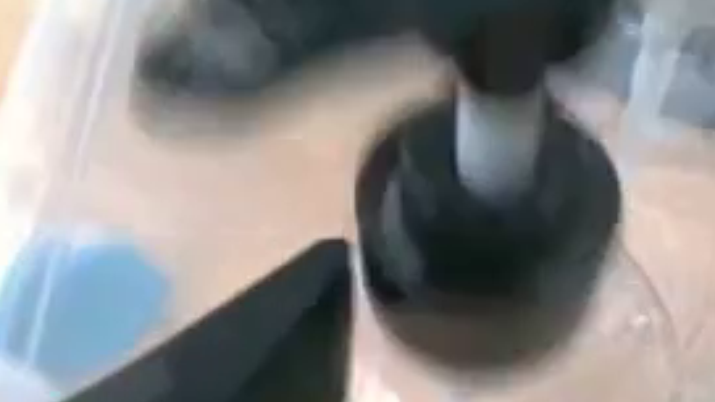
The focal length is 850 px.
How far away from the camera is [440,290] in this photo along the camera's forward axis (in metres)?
0.117

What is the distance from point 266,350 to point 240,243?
22.1cm

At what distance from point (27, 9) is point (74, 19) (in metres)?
0.227

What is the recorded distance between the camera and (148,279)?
281 millimetres

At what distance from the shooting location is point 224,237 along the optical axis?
0.295 meters

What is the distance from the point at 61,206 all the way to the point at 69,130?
1.3 centimetres

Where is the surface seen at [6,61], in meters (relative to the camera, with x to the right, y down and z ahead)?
(-0.134, -0.055, 0.346)

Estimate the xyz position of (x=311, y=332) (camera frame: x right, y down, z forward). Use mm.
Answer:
(-4, 12, 84)

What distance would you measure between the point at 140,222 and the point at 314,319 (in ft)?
0.742

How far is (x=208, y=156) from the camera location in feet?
1.026

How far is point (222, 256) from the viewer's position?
0.292m

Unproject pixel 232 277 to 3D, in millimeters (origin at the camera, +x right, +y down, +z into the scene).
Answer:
(-39, 24, 287)

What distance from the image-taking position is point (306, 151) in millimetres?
312

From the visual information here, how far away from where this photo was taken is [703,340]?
25.9cm

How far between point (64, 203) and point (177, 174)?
17.2 cm

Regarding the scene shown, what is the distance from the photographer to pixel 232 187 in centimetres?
30.6

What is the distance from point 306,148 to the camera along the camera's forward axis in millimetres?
313
